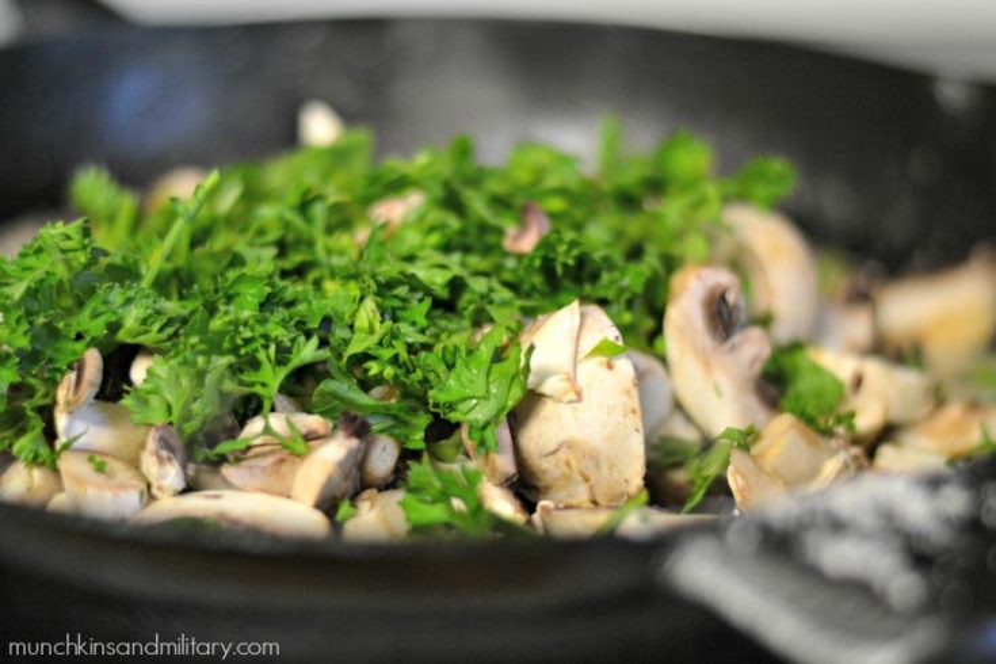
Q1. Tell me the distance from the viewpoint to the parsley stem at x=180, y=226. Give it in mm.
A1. 374

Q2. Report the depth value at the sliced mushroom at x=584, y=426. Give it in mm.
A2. 354

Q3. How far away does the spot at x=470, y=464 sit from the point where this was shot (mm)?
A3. 354

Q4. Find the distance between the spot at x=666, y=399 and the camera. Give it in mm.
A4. 381

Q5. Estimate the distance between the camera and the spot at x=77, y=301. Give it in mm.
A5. 357

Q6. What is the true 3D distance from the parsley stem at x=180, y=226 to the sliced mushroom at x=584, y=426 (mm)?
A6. 89

